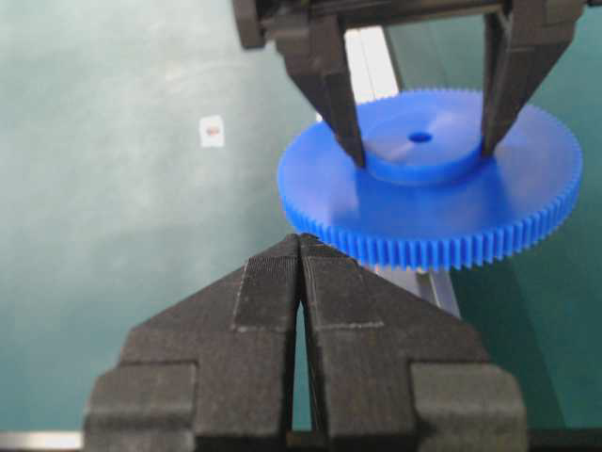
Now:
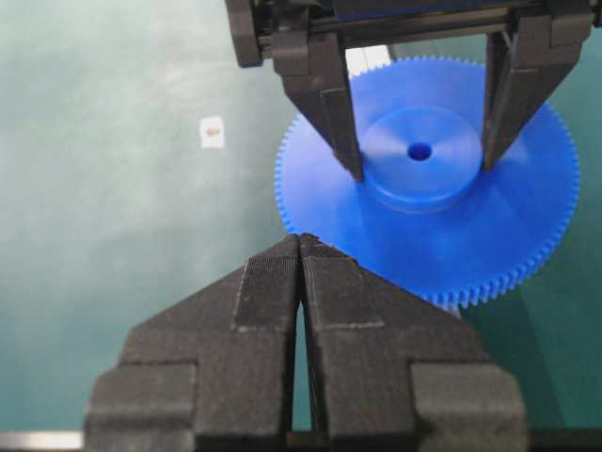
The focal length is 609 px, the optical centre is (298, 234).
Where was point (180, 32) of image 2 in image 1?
[179, 32]
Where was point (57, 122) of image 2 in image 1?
[57, 122]
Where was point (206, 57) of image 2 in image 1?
[206, 57]
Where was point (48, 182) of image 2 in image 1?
[47, 182]
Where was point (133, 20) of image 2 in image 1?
[132, 19]
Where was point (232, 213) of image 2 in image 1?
[232, 213]
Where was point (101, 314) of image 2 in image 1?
[100, 315]
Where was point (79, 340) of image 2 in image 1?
[78, 340]
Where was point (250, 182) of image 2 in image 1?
[250, 181]
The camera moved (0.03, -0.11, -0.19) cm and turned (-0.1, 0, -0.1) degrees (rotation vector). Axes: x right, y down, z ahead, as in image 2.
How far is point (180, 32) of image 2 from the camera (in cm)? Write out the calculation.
Same point in image 1: (179, 32)
Lens distortion: small
Without the rotation = (179, 32) rotated by (0.1, 0, 0.1) degrees = (179, 31)
Parallax in x = 179 - 180 = -1 px, too small to triangulate
Depth by eye ~ 49.5 cm
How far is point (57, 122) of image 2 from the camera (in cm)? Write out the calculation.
Same point in image 1: (57, 122)
Lens distortion: small
Without the rotation = (57, 122) rotated by (0.1, 0, 0.1) degrees = (57, 120)
Parallax in y = 120 - 122 = -2 px, too small to triangulate
Depth by eye ~ 46.0 cm
